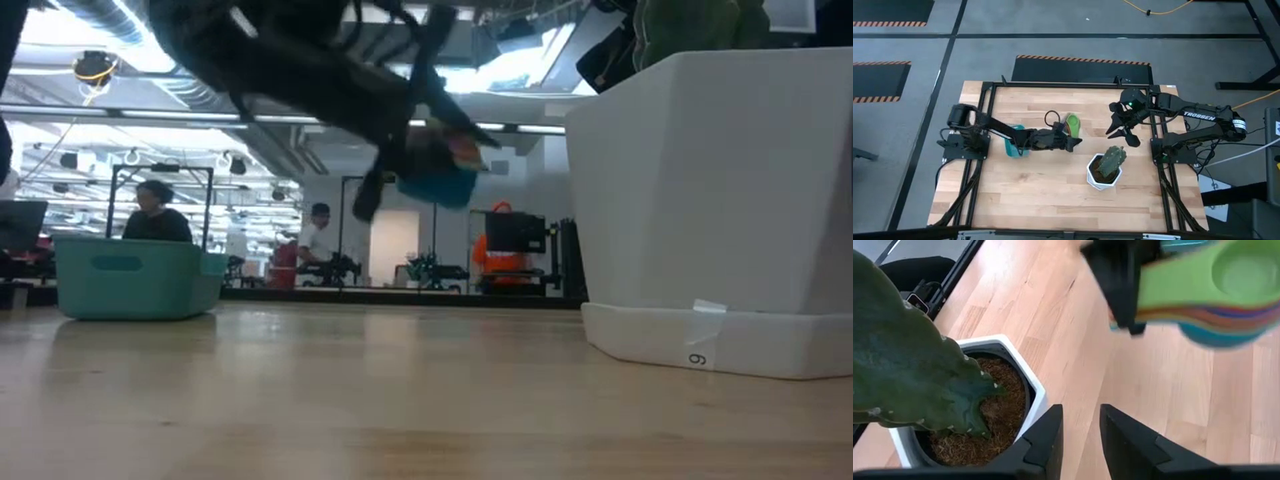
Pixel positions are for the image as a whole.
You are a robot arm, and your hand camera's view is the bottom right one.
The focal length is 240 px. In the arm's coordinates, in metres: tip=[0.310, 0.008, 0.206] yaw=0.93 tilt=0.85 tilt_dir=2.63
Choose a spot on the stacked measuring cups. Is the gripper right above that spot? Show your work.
Stacked measuring cups: at (1213, 296)
Spot straight below the gripper: (1096, 468)
Offset right in the picture: about 0.096 m
Offset up in the picture: about 0.098 m
Picture right, in the arm's axes = (cos(yaw), sin(yaw)) = (cos(0.93), sin(0.93)) = (0.598, 0.802)
Picture up, in the arm's axes = (-sin(yaw), cos(yaw)) = (-0.802, 0.598)
Move = offset right * picture right + offset up * picture up = 0.096 * (0.598, 0.802) + 0.098 * (-0.802, 0.598) = (-0.021, 0.136) m
Goal = tip + move = (0.310, 0.008) + (-0.021, 0.136) = (0.289, 0.144) m
Length of the move = sqrt((-0.021)^2 + 0.136^2) = 0.138 m
Lined up (within 0.02 m)? 0.138 >= 0.02, so no
